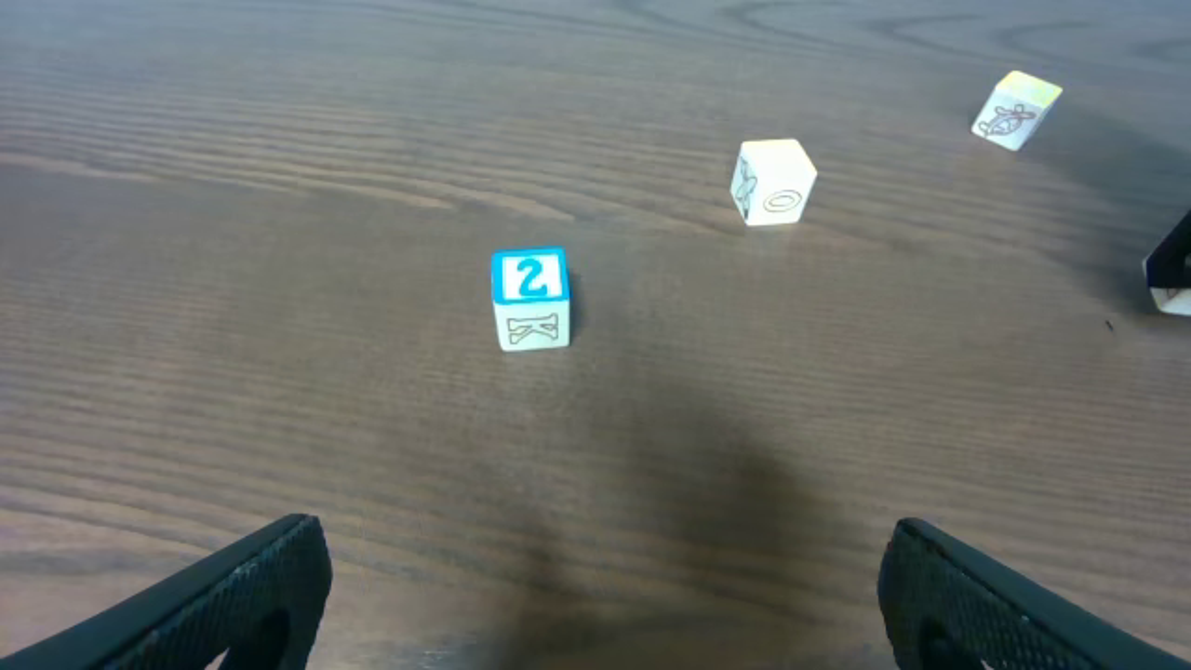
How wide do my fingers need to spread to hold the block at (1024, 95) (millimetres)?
Around 30 mm.

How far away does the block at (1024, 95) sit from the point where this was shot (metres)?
Around 0.345 m.

